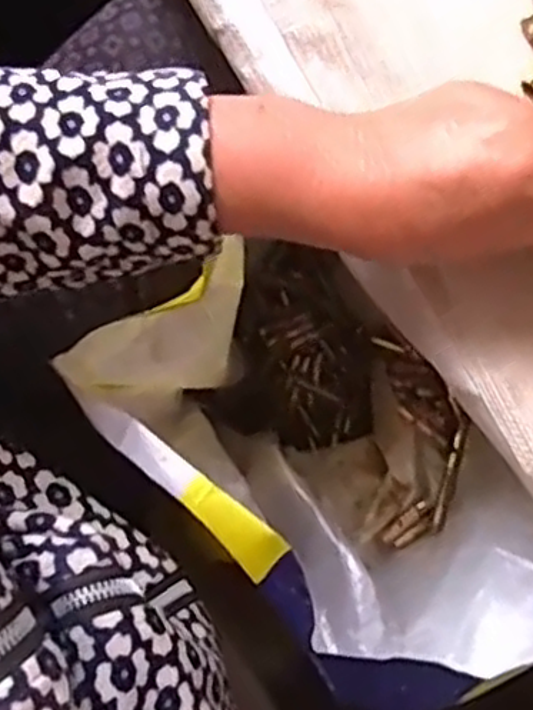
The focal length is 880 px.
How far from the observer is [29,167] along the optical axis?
31.0cm

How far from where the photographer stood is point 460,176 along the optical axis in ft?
0.979

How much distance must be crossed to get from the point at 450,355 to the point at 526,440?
4.6cm

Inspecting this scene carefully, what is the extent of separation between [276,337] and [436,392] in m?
0.148

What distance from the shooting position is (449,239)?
0.318 meters

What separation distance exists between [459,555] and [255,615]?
139 mm

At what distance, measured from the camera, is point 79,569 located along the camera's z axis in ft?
1.087

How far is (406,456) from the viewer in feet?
2.022

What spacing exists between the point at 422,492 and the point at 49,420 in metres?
0.266

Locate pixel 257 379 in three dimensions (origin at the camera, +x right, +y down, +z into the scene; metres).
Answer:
(-0.005, 0.018, 0.705)

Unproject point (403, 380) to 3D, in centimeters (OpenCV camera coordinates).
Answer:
(10.0, 1.8, 63.1)

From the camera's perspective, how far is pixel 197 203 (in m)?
0.312

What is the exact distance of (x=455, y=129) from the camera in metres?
0.307

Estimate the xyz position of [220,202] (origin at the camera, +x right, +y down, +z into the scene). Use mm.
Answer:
(-16, -55, 312)

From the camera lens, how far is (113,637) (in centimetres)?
32.4

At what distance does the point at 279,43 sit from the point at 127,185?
125 millimetres

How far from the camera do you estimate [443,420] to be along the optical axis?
2.011ft

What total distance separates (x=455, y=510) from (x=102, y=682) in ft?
1.070
